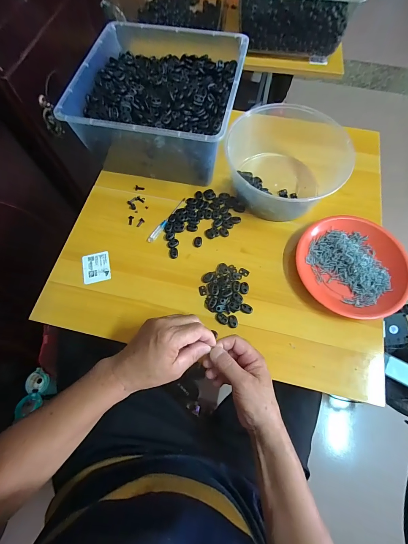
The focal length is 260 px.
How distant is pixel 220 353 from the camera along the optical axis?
36.0cm

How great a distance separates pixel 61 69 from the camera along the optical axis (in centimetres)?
54.4

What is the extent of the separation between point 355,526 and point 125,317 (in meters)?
0.850

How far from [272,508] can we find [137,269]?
0.396 meters

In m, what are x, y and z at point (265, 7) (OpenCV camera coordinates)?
(0.150, -0.641, 0.640)

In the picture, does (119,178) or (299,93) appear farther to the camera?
(299,93)

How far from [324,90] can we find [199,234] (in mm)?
1769

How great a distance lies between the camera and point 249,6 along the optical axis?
0.657m

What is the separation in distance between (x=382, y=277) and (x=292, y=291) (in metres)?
0.157

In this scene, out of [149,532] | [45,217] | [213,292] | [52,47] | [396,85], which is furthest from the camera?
[396,85]

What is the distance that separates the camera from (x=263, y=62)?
0.745 meters

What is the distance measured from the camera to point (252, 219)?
20.61 inches

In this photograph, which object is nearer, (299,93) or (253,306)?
(253,306)

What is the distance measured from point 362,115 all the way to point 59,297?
198.5 cm

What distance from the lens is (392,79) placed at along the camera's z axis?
5.031 ft

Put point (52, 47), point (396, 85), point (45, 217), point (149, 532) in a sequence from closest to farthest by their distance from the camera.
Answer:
1. point (149, 532)
2. point (52, 47)
3. point (45, 217)
4. point (396, 85)

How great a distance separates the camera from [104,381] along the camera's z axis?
31.9 centimetres

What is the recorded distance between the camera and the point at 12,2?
42.7 centimetres

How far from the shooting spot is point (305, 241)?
48.5cm

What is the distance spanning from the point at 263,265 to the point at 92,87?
0.494m

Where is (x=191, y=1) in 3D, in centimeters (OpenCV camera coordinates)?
(-4.1, -86.1, 84.1)

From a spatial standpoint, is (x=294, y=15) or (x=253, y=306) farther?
(x=294, y=15)

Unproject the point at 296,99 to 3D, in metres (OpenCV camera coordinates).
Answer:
(0.600, -1.119, 1.706)
